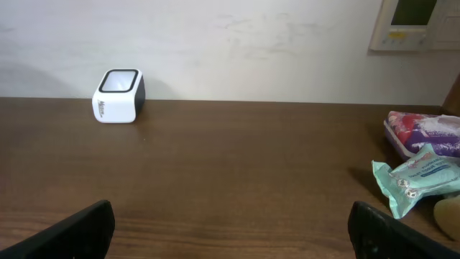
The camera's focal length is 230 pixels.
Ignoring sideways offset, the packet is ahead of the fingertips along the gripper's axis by 180 millimetres.
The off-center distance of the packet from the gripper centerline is 259 millimetres to the right.
